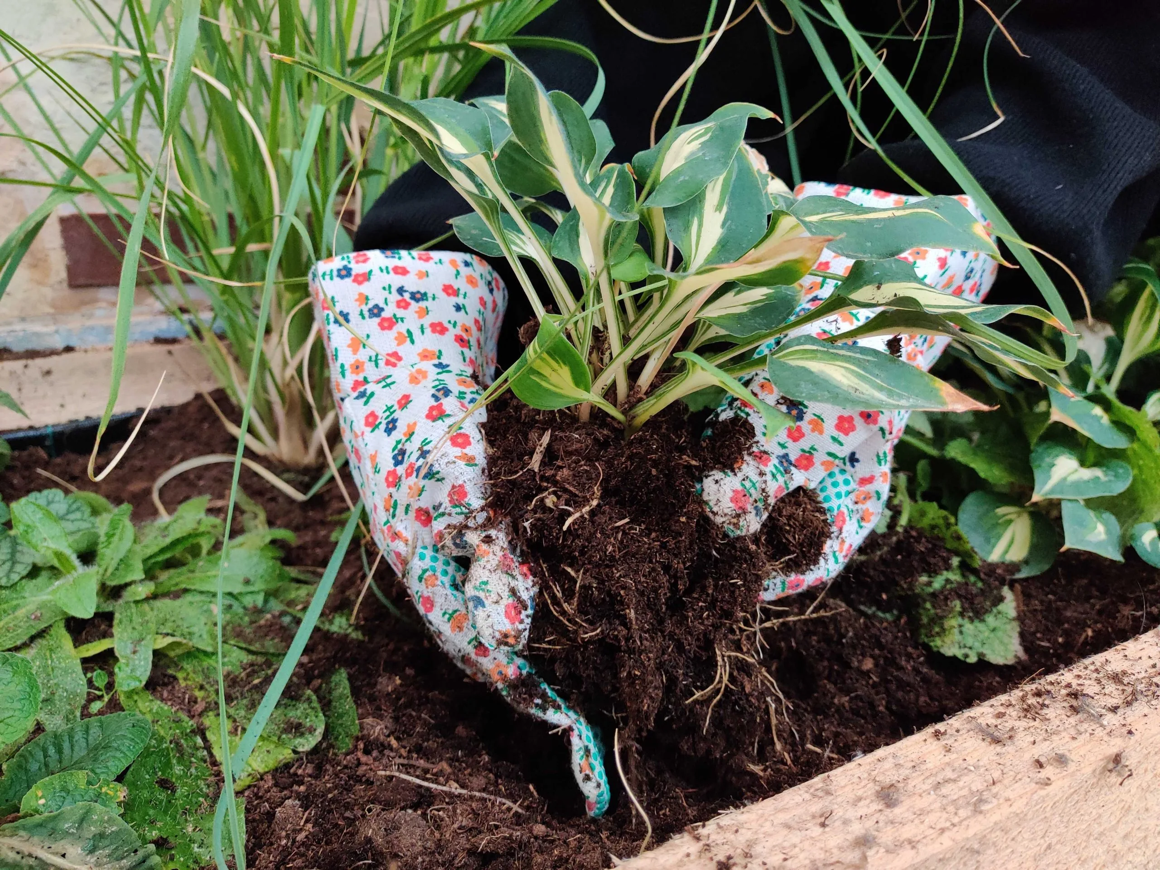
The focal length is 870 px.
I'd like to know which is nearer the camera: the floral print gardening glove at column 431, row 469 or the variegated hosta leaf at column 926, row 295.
The variegated hosta leaf
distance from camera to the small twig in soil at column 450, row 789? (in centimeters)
35.8 centimeters
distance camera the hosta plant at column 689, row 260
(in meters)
0.294 meters
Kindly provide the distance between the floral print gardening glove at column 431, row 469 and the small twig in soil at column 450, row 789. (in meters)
0.135 meters
